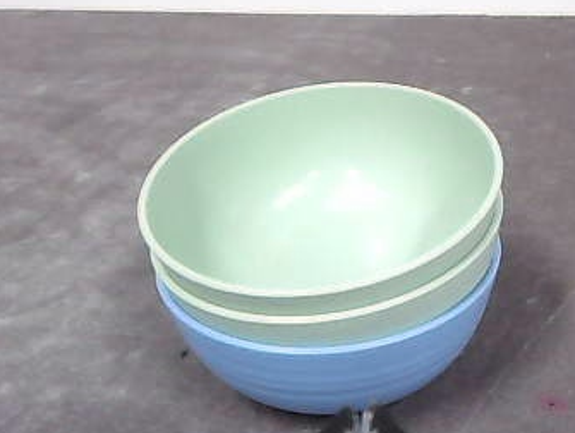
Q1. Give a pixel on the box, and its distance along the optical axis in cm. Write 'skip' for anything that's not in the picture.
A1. skip

Q2. From this vantage point, how far off is the spot at pixel (18,182)? Round it. Tell me briefly.
A2. About 51cm.

